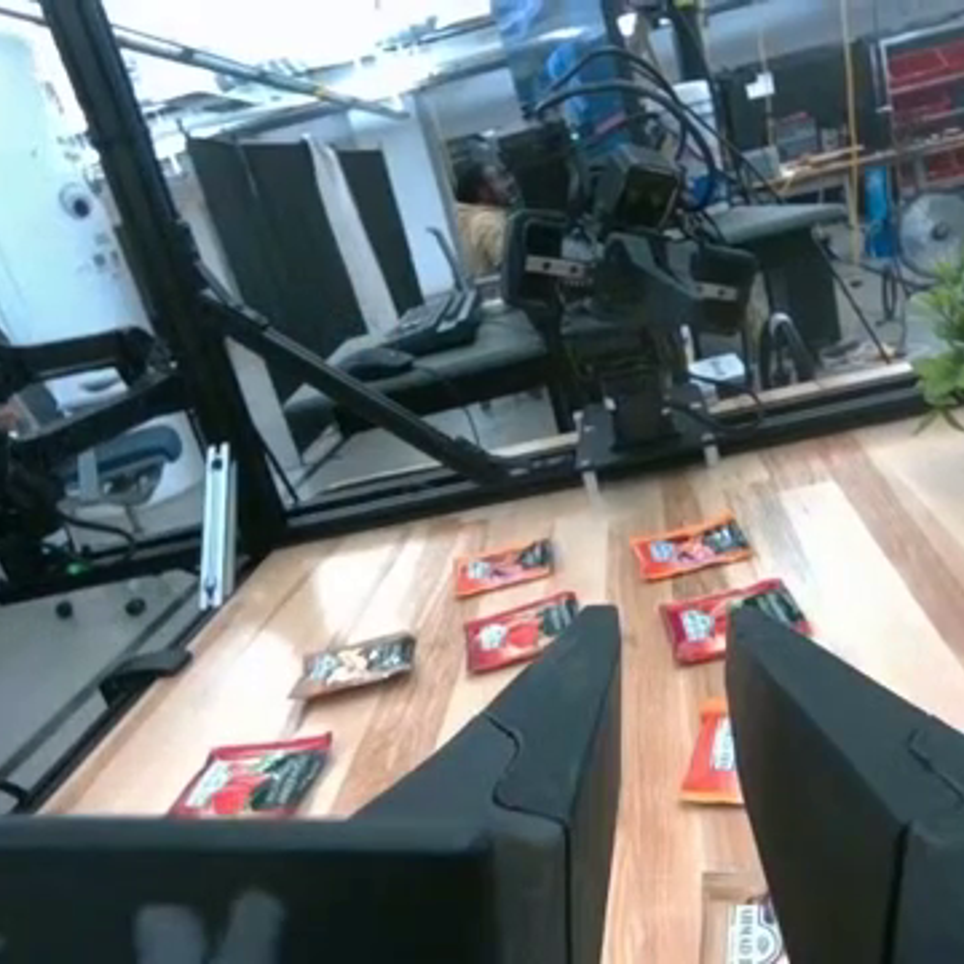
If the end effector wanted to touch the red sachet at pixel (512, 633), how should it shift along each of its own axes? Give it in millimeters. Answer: left: 60 mm, down: 217 mm and forward: 377 mm
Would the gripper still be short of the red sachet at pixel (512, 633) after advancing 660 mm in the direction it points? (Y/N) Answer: N
